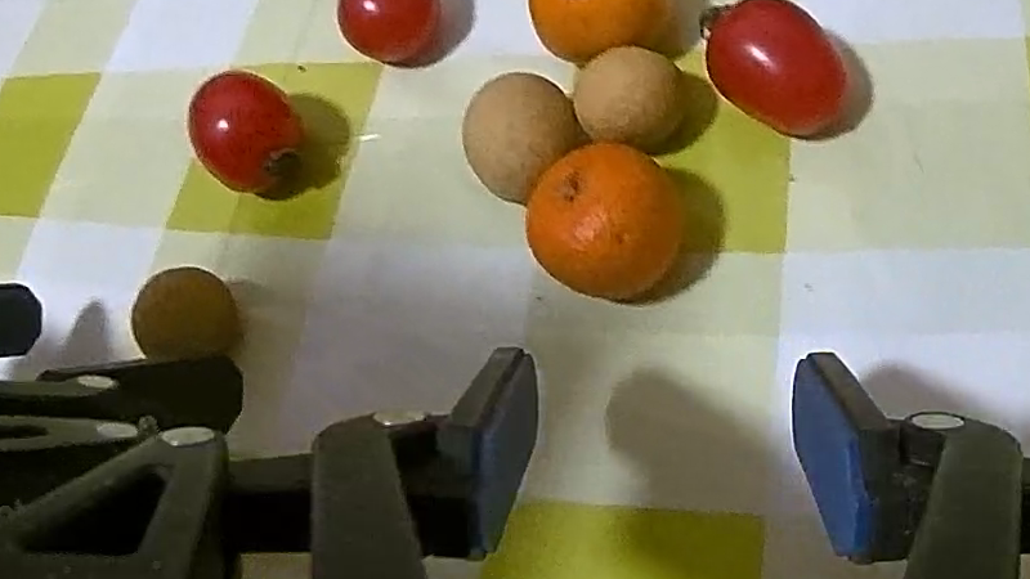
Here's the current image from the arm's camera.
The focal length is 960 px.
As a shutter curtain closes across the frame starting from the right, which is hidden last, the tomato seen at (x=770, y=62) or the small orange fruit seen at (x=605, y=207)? The small orange fruit.
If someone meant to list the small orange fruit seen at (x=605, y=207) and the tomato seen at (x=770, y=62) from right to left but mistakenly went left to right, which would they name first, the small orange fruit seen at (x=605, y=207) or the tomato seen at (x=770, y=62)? The small orange fruit.
